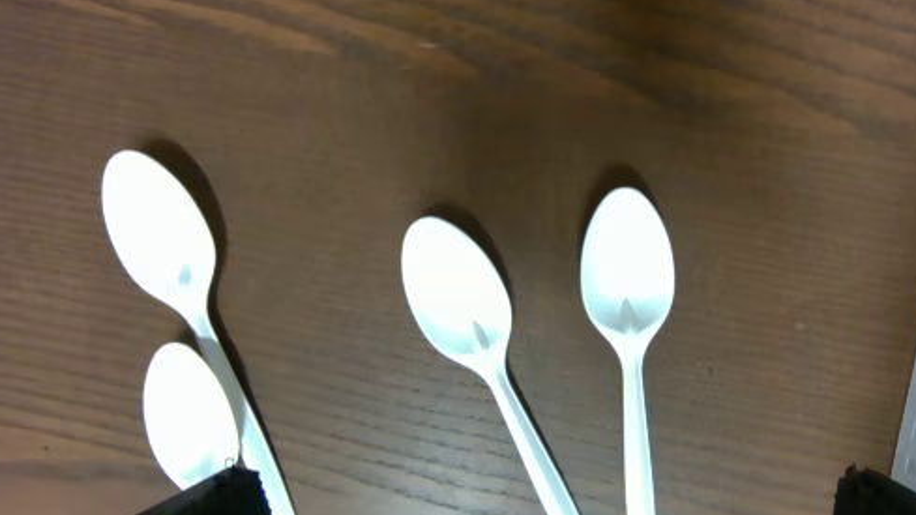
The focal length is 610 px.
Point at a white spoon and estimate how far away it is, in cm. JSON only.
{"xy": [188, 409], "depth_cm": 24.0}
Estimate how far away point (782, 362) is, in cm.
25.4
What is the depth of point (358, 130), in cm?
25.1
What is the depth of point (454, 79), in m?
0.25
